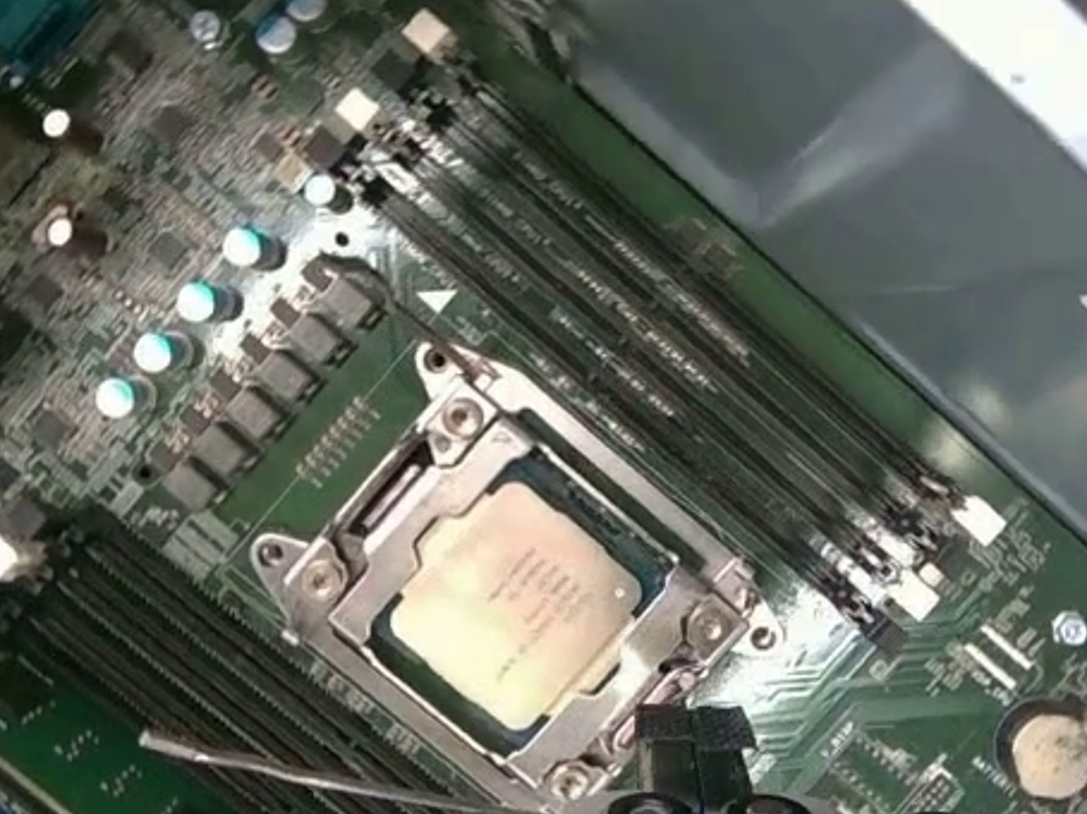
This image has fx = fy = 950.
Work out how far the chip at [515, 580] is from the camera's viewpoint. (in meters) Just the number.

0.203

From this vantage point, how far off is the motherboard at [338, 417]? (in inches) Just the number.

8.2

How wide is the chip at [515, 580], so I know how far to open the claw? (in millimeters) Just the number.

49

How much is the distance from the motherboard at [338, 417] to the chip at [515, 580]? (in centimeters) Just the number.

5.3

